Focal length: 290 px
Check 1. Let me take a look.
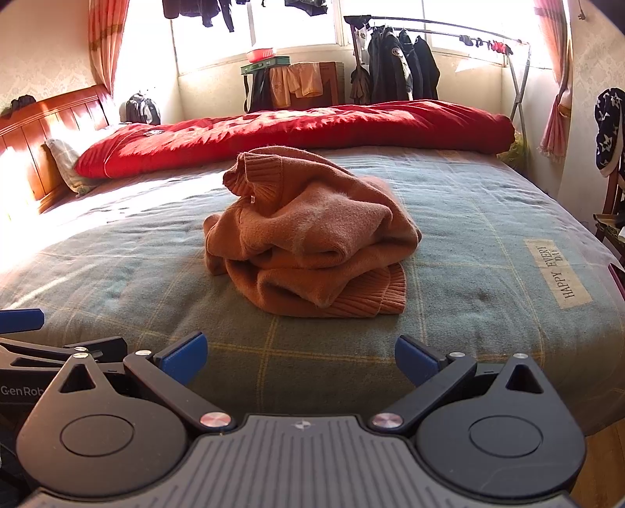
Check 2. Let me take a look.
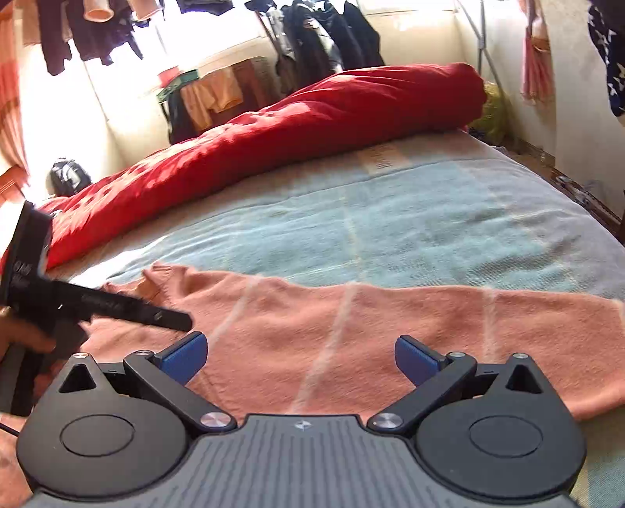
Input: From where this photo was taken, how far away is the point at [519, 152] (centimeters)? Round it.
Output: 139 centimeters
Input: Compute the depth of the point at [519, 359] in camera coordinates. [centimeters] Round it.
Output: 7 centimeters
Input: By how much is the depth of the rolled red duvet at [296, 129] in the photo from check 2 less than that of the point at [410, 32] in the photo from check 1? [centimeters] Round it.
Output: 115 centimeters
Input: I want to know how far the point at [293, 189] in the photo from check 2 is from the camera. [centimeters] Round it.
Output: 47 centimeters
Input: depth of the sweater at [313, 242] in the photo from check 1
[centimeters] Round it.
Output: 26 centimeters
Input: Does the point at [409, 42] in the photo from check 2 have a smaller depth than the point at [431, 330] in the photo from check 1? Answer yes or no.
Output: no
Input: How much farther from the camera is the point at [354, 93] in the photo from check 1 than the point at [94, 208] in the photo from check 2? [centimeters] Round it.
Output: 121 centimeters
